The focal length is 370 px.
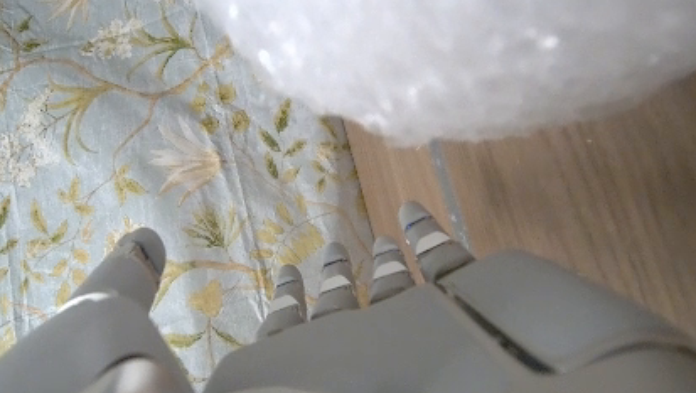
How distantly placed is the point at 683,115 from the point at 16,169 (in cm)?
67.7

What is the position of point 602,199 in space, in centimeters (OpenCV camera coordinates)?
(9.2, 0.2, 16.2)

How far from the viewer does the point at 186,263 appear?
439 millimetres

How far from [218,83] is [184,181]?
0.154 metres

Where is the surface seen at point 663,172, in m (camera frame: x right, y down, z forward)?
(0.095, -0.006, 0.139)

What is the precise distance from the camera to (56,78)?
51.1 cm

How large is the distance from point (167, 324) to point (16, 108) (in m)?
0.401

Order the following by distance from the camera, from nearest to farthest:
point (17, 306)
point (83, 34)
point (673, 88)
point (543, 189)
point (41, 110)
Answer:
1. point (673, 88)
2. point (543, 189)
3. point (17, 306)
4. point (41, 110)
5. point (83, 34)

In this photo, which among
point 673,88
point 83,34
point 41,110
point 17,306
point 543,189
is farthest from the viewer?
point 83,34

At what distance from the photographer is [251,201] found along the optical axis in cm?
48.9

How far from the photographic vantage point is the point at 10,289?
0.433 meters

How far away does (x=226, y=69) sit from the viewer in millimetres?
553

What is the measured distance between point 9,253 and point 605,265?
64.1 centimetres

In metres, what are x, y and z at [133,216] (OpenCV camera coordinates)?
(-0.286, 0.024, 0.454)

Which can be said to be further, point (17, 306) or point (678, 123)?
point (17, 306)

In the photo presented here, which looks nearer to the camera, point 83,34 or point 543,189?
point 543,189

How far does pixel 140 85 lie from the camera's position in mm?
528

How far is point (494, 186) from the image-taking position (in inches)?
8.92

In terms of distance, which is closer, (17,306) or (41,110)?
(17,306)

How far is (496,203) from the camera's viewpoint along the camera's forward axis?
22.9cm

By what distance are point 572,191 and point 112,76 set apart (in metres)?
0.595

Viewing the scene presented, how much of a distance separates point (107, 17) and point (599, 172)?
682mm

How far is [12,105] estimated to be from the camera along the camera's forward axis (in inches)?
19.49
